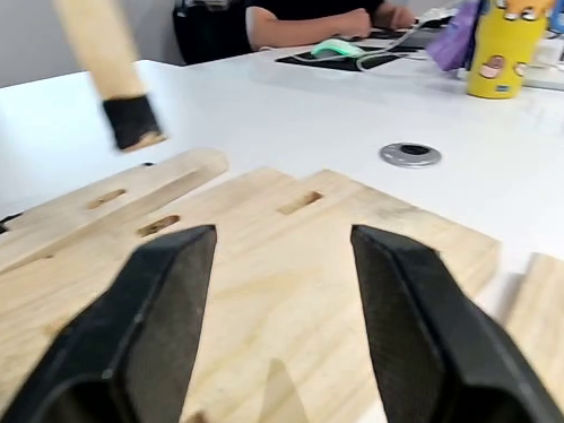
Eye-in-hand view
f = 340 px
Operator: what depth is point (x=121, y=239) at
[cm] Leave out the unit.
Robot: 21.8
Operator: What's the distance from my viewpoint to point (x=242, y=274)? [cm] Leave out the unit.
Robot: 17.8
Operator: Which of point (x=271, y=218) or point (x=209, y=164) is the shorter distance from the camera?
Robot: point (x=271, y=218)
